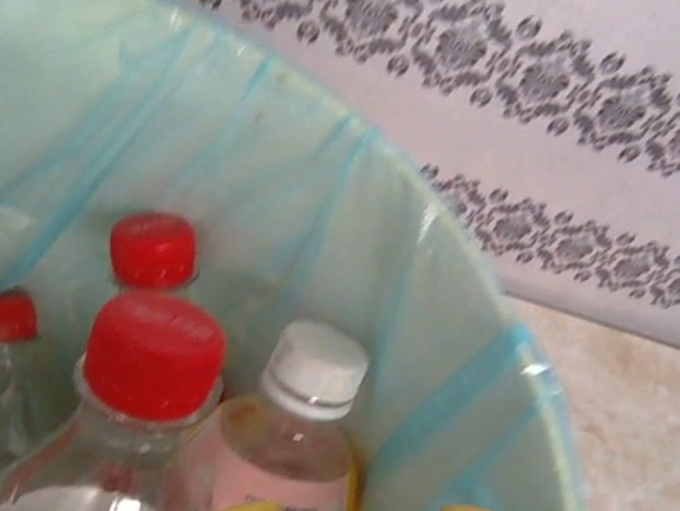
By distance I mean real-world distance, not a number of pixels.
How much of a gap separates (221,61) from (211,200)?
0.169 ft

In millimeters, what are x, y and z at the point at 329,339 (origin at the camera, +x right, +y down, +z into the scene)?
(-3, 27, 212)

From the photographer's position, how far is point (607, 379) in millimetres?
578

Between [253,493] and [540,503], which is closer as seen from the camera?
[540,503]

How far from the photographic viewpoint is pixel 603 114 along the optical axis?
0.440 m

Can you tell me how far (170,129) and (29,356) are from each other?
0.127 m

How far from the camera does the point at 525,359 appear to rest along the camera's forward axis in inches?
6.70

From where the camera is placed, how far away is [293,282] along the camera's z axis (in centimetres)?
23.3

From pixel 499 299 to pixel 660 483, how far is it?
0.458 metres

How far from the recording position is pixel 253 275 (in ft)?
0.800

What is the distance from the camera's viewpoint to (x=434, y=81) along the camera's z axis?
1.416ft

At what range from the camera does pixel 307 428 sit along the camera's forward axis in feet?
0.679

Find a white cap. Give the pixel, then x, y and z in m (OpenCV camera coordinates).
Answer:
(319, 367), at (-0.006, 0.034, 0.199)

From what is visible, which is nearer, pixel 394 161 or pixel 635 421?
pixel 394 161

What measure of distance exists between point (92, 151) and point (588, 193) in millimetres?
387

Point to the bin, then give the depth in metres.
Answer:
(417, 307), 0.199 metres

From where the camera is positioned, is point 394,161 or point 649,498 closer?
point 394,161

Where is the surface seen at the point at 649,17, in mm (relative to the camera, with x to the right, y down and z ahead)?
(179, -137, 383)

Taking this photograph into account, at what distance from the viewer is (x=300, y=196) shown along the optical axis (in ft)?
0.711
